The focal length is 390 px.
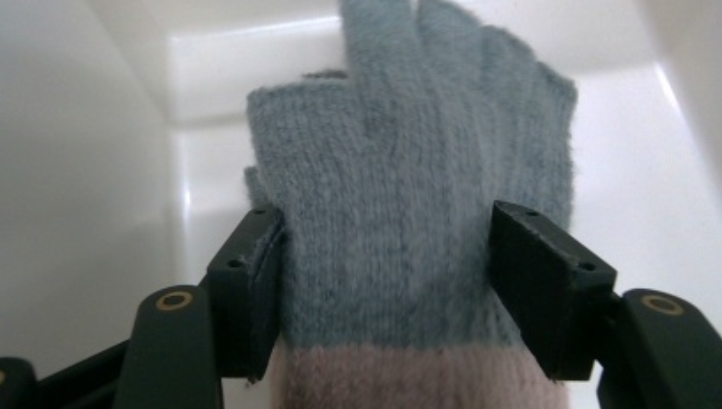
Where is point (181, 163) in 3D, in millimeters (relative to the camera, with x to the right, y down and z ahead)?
(-74, -17, 156)

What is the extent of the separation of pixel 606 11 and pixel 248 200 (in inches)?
7.03

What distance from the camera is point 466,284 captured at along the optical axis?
9.5 cm

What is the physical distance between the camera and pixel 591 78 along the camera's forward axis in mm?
165

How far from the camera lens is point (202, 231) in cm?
15.0

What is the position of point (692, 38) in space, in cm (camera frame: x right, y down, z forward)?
(14.1, -7.1, 16.3)

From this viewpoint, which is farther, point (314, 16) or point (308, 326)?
point (314, 16)

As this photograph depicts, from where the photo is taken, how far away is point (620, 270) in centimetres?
14.5

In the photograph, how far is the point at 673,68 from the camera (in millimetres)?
165

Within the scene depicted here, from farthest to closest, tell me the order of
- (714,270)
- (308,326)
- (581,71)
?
(581,71) > (714,270) > (308,326)

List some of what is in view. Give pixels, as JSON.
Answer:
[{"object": "grey glove", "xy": [407, 206]}]

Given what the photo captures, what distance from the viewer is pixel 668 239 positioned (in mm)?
148

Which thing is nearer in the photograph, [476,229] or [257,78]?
[476,229]

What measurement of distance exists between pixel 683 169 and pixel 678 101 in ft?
0.097

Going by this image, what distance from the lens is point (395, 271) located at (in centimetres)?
9.2

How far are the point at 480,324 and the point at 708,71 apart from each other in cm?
15.4

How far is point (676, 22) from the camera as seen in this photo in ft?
0.556

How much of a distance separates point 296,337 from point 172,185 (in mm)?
96
